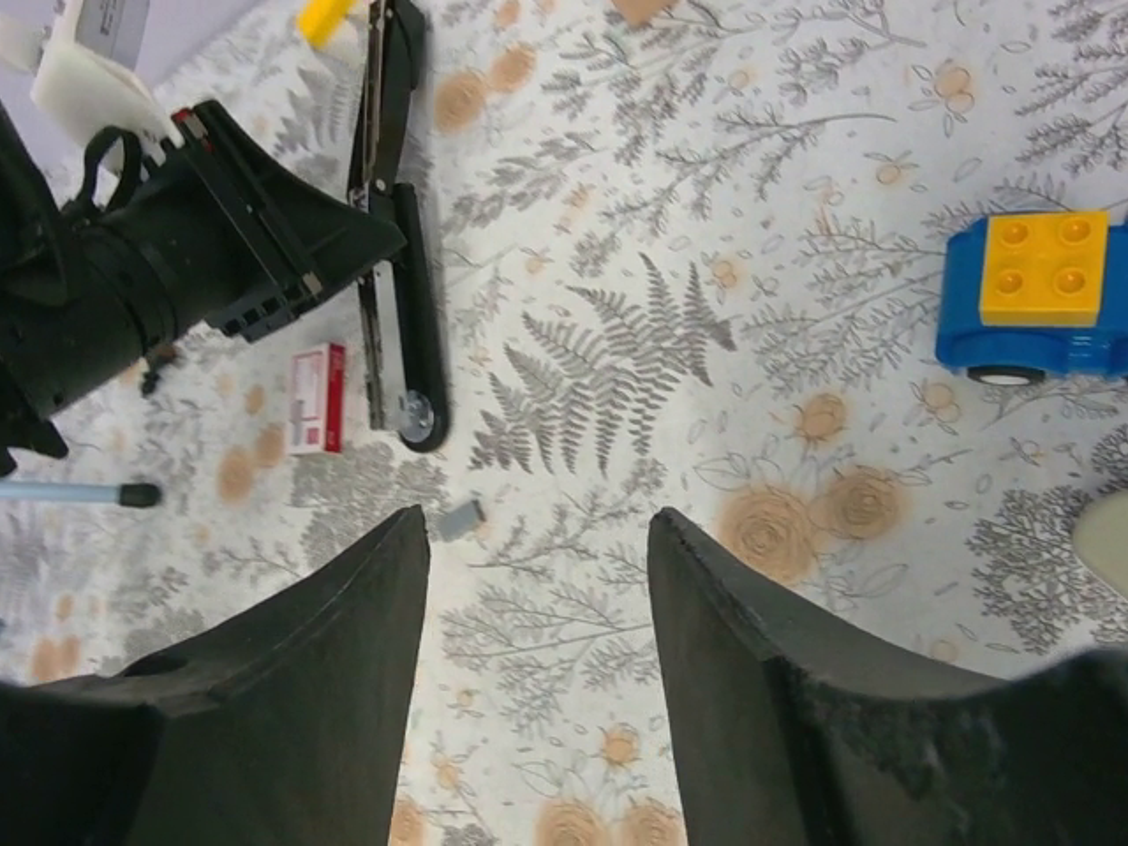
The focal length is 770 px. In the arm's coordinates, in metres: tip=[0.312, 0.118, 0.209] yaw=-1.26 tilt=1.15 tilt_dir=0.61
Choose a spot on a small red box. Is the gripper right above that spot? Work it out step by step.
Small red box: at (318, 397)
Going straight down, the gripper lands at: (808, 549)
Error right in the image ≈ -0.281 m
Error up in the image ≈ 0.097 m
Image right, in the arm's axes = (cos(yaw), sin(yaw)) = (cos(-1.26), sin(-1.26)) = (0.306, -0.952)
Image up, in the arm's axes = (-sin(yaw), cos(yaw)) = (0.952, 0.306)
Move = error right × image right + error up × image up = -0.281 × (0.306, -0.952) + 0.097 × (0.952, 0.306) = (0.006, 0.297) m
Target = tip + move = (0.312, 0.118) + (0.006, 0.297) = (0.318, 0.415) m
Length of the move = √(0.006² + 0.297²) = 0.297 m
Lined up (within 0.02 m)? 0.297 ≥ 0.02, so no
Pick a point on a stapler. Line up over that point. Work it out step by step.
Stapler: at (404, 335)
Going straight down, the gripper lands at: (808, 549)
Error right in the image ≈ -0.202 m
Error up in the image ≈ 0.120 m
Image right, in the arm's axes = (cos(yaw), sin(yaw)) = (cos(-1.26), sin(-1.26)) = (0.306, -0.952)
Image up, in the arm's axes = (-sin(yaw), cos(yaw)) = (0.952, 0.306)
Move = error right × image right + error up × image up = -0.202 × (0.306, -0.952) + 0.120 × (0.952, 0.306) = (0.052, 0.229) m
Target = tip + move = (0.312, 0.118) + (0.052, 0.229) = (0.364, 0.347) m
Length of the move = √(0.052² + 0.229²) = 0.235 m
Lined up before moving (within 0.02 m)? 0.235 ≥ 0.02, so no
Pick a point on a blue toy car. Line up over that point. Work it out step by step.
Blue toy car: at (1100, 302)
Going straight down, the gripper lands at: (808, 549)
Error right in the image ≈ 0.106 m
Error up in the image ≈ 0.072 m
Image right, in the arm's axes = (cos(yaw), sin(yaw)) = (cos(-1.26), sin(-1.26)) = (0.306, -0.952)
Image up, in the arm's axes = (-sin(yaw), cos(yaw)) = (0.952, 0.306)
Move = error right × image right + error up × image up = 0.106 × (0.306, -0.952) + 0.072 × (0.952, 0.306) = (0.101, -0.079) m
Target = tip + move = (0.312, 0.118) + (0.101, -0.079) = (0.413, 0.039) m
Length of the move = √(0.101² + (-0.079)²) = 0.128 m
Lined up before moving (within 0.02 m)? 0.128 ≥ 0.02, so no
